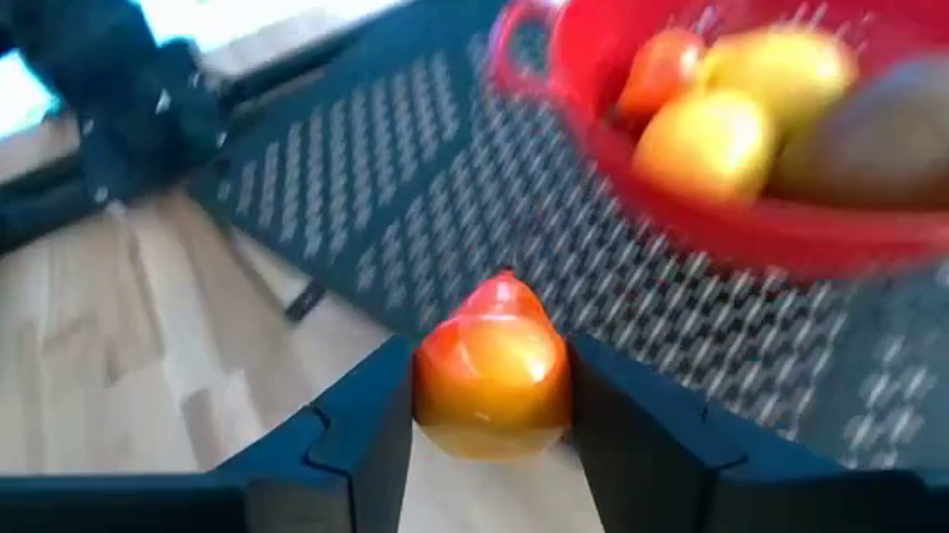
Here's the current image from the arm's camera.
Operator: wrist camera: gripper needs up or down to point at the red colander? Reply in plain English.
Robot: In the wrist camera image, pointing straight at the red colander requires the gripper to move up.
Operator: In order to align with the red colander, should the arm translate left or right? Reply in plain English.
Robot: With respect to the fingers, the red colander is located on the right.
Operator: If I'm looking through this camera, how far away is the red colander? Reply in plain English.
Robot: Measured from the camera, the red colander is 193 millimetres away.
